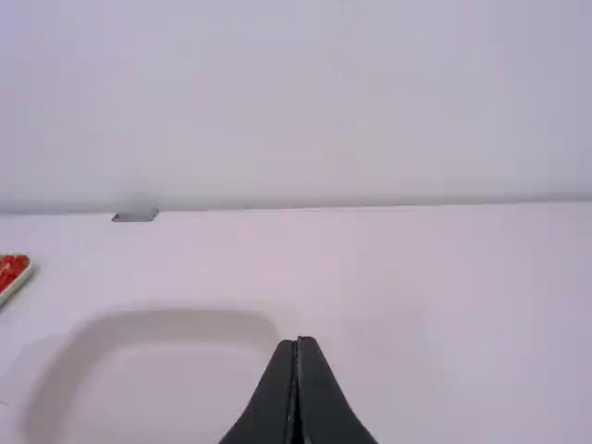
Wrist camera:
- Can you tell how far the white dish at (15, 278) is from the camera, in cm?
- 41.2 centimeters
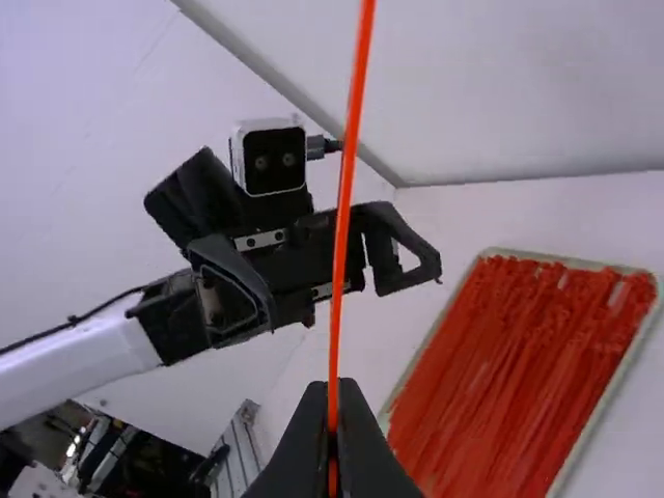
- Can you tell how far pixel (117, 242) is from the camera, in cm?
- 80.7 centimeters
